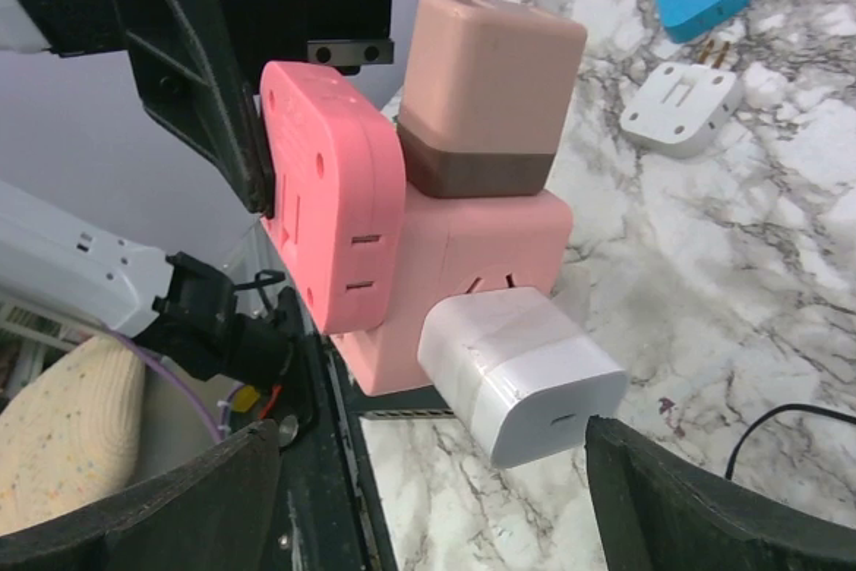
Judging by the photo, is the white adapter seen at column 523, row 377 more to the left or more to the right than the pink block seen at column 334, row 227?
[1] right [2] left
[1] right
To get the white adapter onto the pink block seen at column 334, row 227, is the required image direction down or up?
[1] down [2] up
[2] up
